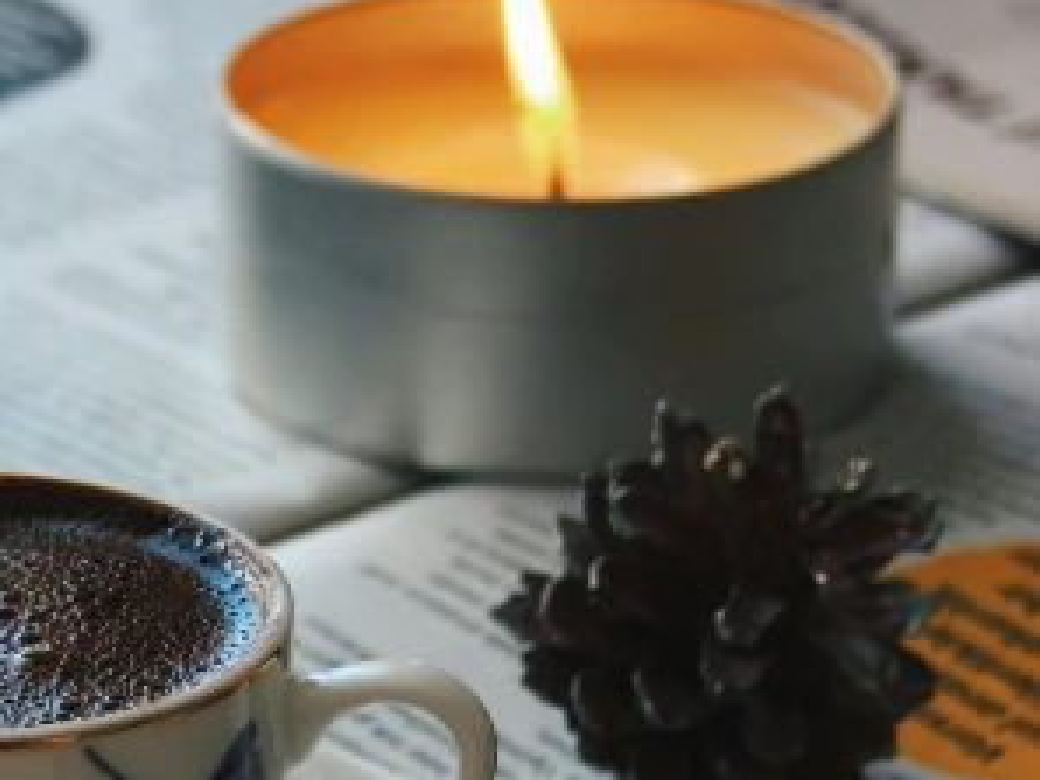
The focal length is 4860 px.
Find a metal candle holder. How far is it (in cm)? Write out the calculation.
Position in the image: (551, 271)
Edges: (229, 278), (887, 215)
Span in the image = sqrt((887 - 229)^2 + (278 - 215)^2) = 661 px
Actual span: about 8.3 cm
Distance = focal length * actual span / span in the image = 4860 * 8.3 / 661 = 61.0 cm
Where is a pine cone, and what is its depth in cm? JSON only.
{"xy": [730, 624], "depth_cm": 52.7}
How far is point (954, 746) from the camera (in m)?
0.55
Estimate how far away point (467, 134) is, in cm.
66.7
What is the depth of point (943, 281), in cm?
67.4
